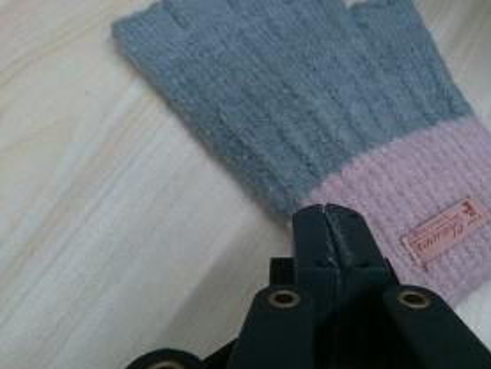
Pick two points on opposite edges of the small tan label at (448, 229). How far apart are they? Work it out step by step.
Actual size ≈ 1.1 cm
Edges: (438, 215), (457, 243)
Size in pixels = √((457 − 438)² + (243 − 215)²) = 34 px
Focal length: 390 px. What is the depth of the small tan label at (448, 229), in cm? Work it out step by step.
Depth = focal length × actual size ÷ size in pixels = 390 × 1.1 ÷ 34 = 12.6 cm
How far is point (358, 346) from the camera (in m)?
0.08
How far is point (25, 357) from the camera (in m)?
0.11
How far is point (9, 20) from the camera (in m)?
0.15
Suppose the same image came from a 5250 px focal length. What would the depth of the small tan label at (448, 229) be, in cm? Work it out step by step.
Depth = focal length × actual size ÷ size in pixels = 5250 × 1.1 ÷ 34 = 169.9 cm
